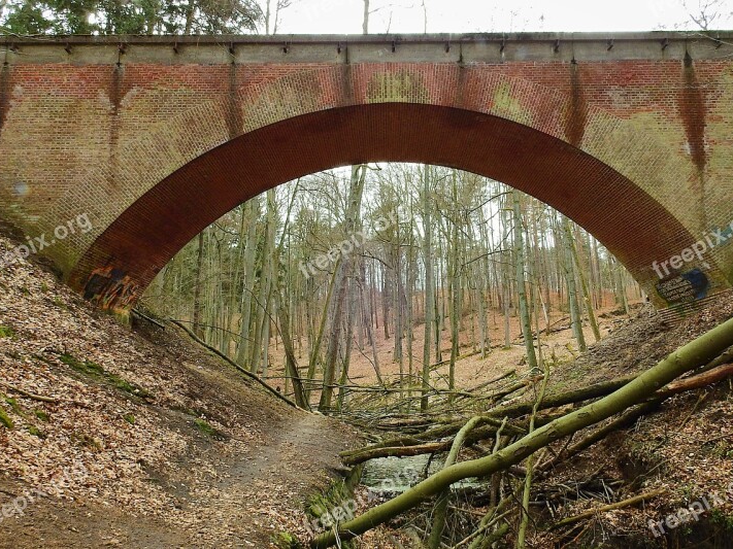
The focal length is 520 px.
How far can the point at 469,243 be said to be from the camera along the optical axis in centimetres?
2543

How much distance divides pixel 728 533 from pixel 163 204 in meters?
8.70

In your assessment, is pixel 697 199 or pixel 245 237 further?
pixel 245 237

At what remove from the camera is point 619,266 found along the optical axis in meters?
22.2

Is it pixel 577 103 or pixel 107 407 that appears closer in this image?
pixel 107 407

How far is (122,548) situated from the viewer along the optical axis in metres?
3.45

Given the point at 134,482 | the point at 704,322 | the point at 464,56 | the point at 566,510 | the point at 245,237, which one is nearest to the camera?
the point at 134,482

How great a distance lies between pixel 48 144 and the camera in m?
8.81

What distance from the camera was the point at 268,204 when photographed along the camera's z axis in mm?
14737

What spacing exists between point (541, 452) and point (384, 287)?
29.0 metres

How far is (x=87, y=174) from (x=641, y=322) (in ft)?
35.7

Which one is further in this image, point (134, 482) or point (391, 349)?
point (391, 349)

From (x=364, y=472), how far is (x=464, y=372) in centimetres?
1201

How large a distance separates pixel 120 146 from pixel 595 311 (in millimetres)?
22893

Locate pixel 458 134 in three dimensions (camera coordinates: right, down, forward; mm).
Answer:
(1635, -2491, 9245)

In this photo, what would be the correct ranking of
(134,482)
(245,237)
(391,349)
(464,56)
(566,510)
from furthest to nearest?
(391,349) > (245,237) > (464,56) > (566,510) > (134,482)

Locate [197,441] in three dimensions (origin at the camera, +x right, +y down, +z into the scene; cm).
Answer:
(-200, 198, 628)

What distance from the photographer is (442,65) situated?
28.5 ft

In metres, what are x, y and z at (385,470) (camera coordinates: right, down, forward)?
(0.32, 3.28, 8.76)

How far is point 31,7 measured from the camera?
36.3 ft

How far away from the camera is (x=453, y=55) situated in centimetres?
876

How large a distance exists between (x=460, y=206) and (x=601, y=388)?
1211cm

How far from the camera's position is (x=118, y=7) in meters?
12.5
